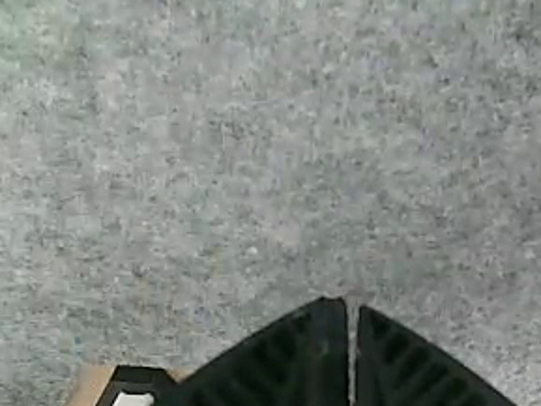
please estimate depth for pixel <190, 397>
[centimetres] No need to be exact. 11 cm
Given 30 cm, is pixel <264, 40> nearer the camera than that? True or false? true
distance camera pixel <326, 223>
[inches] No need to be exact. 8 in
